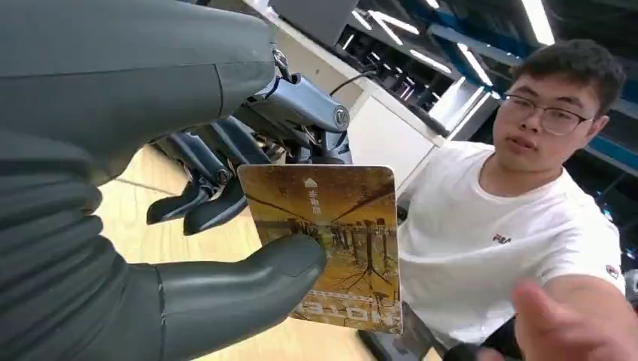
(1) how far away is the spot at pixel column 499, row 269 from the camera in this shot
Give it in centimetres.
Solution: 51.6 centimetres
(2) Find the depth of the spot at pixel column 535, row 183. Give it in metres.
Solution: 0.511 metres
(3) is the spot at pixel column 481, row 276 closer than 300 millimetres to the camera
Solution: no
